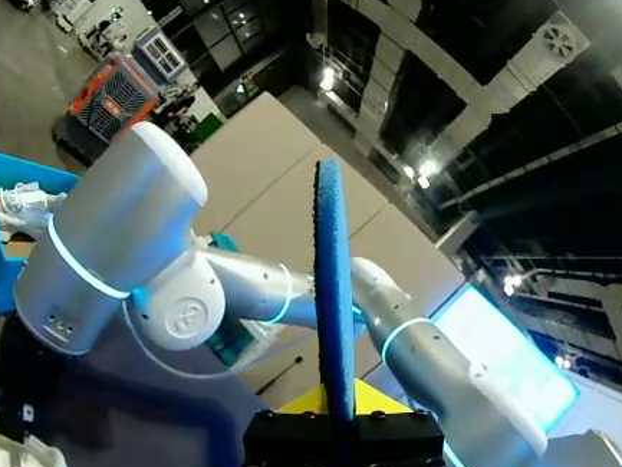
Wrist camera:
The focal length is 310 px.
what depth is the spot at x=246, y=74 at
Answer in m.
Approximately 8.264m

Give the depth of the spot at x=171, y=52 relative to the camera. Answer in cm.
Approximately 241.8cm

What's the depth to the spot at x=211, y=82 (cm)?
Approximately 767.0cm

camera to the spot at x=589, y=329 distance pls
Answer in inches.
Approximately 205.4in

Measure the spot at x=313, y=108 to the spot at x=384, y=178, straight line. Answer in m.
Approximately 3.259m

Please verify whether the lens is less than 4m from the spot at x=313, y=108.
No

